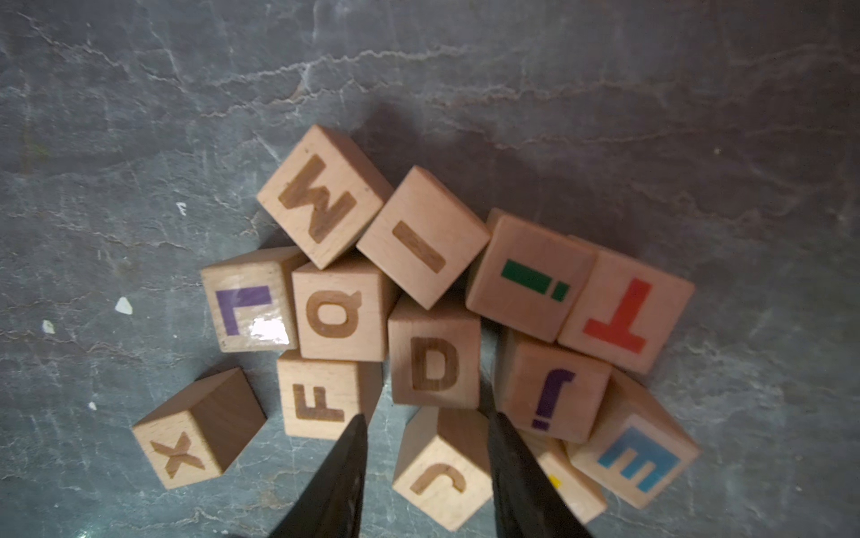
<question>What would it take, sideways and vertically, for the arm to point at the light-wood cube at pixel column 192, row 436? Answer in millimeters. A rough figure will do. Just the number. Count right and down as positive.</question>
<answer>-93, 23</answer>
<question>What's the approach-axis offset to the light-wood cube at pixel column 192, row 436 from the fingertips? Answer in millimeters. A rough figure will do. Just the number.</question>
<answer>16</answer>
